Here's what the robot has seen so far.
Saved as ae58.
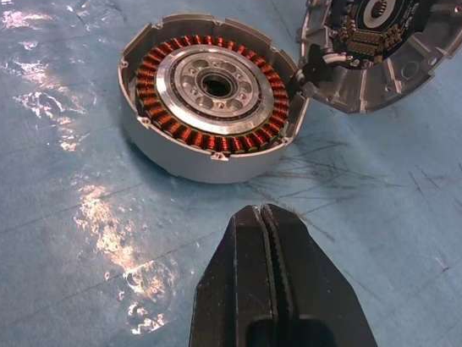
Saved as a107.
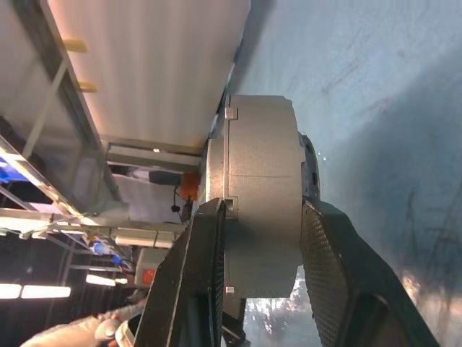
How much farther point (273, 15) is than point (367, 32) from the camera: 25.9cm.
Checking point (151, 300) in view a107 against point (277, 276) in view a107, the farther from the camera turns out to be point (277, 276) in view a107.
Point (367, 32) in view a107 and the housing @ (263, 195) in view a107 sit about 17.9cm from each other.
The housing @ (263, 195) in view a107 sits 9.2cm from the camera.
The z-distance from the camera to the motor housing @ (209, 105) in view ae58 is 17.0cm.
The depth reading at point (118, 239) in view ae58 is 15.0cm.
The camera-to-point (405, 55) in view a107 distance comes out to 16.3cm.
